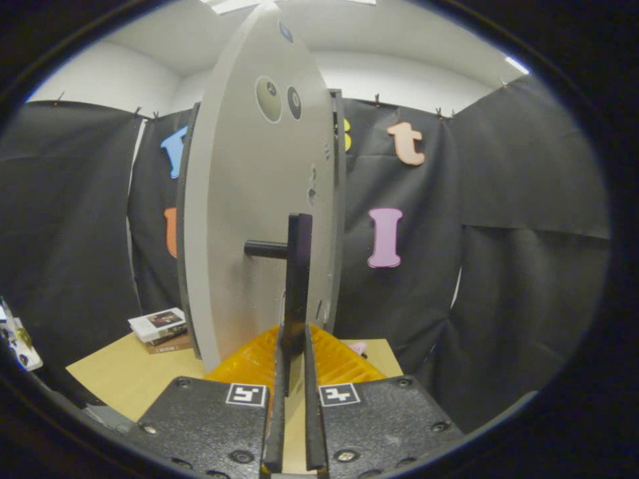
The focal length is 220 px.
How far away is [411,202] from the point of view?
0.912 meters

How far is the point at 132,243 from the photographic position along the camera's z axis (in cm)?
88.8

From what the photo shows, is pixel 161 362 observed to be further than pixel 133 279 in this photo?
No

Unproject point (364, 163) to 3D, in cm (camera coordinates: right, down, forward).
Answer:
(20.8, -38.3, 90.6)

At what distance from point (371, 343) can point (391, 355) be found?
116 mm

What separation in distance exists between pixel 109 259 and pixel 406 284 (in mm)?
1498

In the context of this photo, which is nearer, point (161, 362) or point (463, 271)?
point (161, 362)

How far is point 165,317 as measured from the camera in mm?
654

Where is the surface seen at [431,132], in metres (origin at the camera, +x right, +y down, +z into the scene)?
(0.595, -0.626, 0.877)

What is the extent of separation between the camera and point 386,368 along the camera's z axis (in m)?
0.627

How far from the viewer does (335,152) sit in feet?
1.356

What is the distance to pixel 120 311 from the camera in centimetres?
75.0

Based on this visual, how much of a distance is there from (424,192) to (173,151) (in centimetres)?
130.3

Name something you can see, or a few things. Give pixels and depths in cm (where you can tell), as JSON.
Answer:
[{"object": "door handle", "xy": [299, 279]}, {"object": "worktop", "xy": [137, 379], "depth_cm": 35.4}, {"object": "cabinet door", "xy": [249, 220]}, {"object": "stacked books", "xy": [160, 329], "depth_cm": 56.4}]

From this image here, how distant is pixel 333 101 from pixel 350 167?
1.671 feet

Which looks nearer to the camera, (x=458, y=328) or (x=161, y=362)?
(x=161, y=362)

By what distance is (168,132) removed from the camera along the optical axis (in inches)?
35.40

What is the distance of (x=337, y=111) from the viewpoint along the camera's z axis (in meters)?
0.404
